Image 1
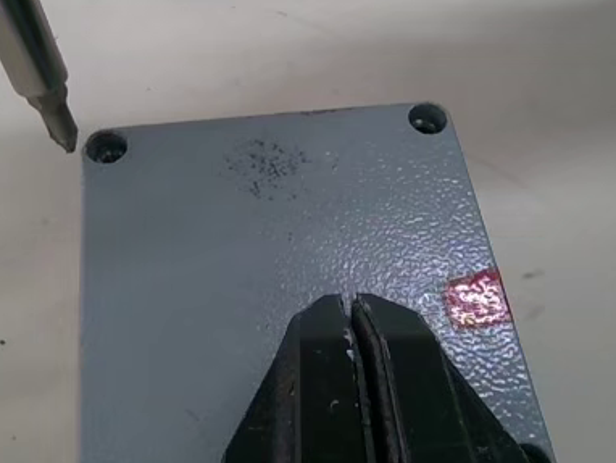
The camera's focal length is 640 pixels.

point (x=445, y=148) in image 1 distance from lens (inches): 4.9
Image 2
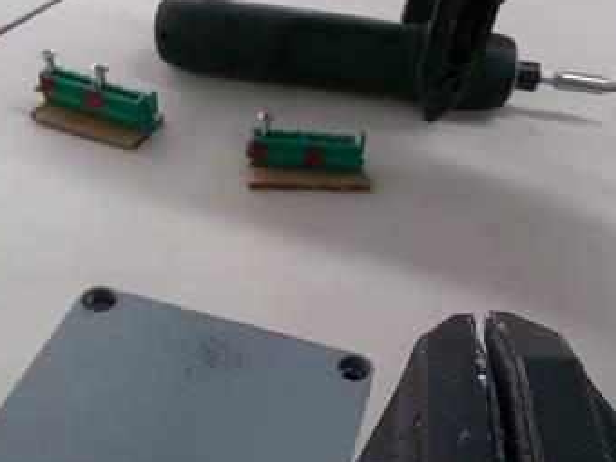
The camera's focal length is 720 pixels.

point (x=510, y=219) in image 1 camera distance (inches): 7.0
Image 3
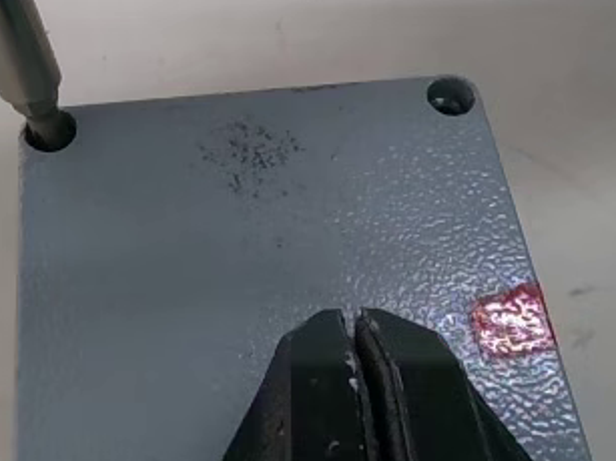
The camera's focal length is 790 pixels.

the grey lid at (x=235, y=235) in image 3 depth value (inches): 4.4
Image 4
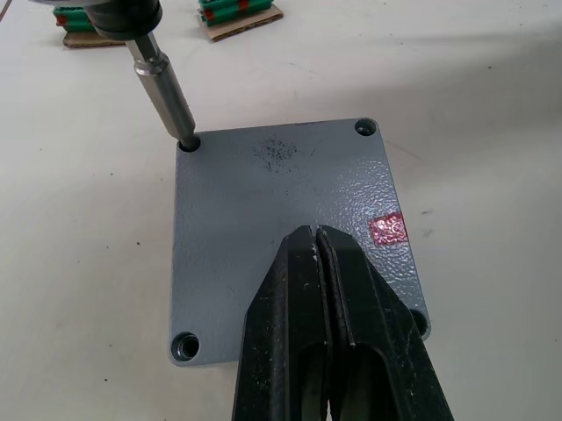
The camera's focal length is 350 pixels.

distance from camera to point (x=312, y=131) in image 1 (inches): 4.9
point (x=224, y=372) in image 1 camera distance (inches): 3.9
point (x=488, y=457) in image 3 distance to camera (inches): 2.7
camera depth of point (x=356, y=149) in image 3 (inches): 4.7
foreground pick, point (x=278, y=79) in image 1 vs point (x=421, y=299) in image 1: point (x=421, y=299) in image 1
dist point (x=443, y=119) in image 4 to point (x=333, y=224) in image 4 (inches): 4.9
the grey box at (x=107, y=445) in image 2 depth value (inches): 5.8
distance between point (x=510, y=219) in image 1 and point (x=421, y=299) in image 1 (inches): 3.1
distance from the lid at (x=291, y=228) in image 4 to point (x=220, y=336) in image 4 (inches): 1.4
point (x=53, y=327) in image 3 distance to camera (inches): 4.0
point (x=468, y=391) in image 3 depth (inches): 3.0
